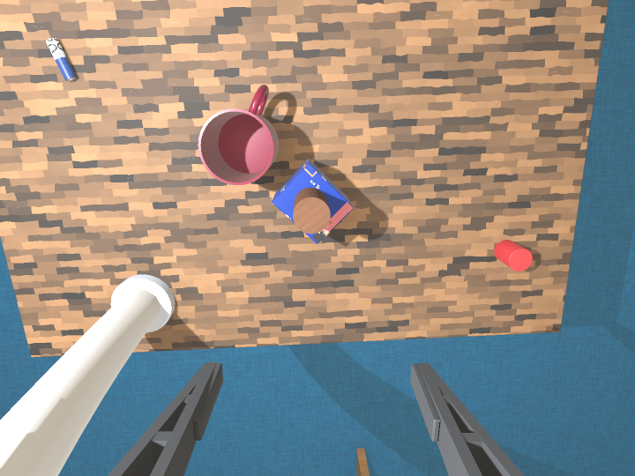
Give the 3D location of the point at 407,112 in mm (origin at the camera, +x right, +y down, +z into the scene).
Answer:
(126, -176, 559)

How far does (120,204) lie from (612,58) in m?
1.68

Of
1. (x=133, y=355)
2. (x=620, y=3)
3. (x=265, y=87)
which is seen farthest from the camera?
(x=133, y=355)

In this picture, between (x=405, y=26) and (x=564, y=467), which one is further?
(x=564, y=467)

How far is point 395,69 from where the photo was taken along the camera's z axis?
54.3cm

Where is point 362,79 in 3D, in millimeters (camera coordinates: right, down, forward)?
(62, -216, 545)

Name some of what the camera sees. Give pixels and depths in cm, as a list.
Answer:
- battery (61, 59): 51.3 cm
- mug (239, 143): 55.8 cm
- box (319, 183): 49.5 cm
- cylinder (310, 211): 43.2 cm

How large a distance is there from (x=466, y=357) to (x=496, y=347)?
0.13 meters

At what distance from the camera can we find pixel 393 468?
1.88m

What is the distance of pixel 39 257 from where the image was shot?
1.957ft

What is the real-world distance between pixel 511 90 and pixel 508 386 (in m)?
1.60

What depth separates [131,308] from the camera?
1.748ft

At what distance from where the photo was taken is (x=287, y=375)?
67.79 inches

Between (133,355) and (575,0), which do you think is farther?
(133,355)

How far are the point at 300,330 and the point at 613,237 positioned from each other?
1555 millimetres

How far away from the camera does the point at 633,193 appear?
155.7cm

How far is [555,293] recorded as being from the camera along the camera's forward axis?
64.2cm

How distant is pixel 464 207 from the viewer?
23.57 inches
